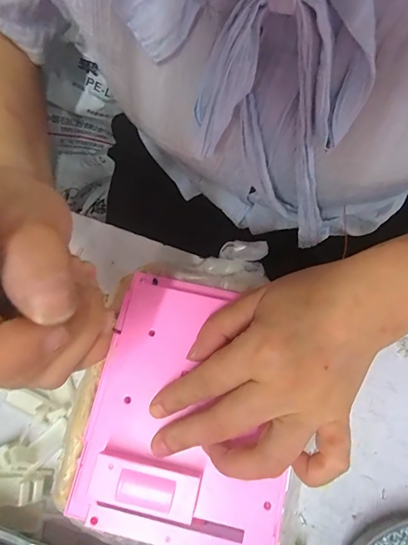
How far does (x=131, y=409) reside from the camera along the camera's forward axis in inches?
9.01

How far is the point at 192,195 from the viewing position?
37.4 centimetres

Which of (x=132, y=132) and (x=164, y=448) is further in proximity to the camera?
(x=132, y=132)

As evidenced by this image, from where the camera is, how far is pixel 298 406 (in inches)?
7.48

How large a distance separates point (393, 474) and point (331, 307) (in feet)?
0.537

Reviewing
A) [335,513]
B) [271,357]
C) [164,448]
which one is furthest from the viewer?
[335,513]

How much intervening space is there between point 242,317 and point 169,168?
0.216 m

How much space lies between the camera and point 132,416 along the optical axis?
0.228 meters

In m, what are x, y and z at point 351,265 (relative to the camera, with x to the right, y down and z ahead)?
(0.087, -0.004, 0.218)

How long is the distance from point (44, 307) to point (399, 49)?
0.196 m

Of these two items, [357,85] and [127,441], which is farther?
[127,441]

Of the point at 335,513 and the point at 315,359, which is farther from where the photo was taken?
the point at 335,513

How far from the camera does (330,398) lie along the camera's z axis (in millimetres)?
197

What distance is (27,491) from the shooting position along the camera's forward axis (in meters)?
0.247

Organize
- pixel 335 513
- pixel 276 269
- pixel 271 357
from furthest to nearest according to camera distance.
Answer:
pixel 276 269 > pixel 335 513 > pixel 271 357

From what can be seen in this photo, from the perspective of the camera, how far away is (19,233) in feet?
0.361

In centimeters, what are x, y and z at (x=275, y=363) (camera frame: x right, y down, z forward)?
(3.7, 4.7, 18.9)

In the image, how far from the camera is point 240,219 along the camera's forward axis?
1.142 feet

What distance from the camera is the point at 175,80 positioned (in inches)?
8.64

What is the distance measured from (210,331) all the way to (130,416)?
0.239ft

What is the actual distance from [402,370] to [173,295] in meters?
0.195

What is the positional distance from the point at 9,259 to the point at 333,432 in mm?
181

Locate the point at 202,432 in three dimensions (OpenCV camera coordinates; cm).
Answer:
(-0.1, 8.8, 20.0)
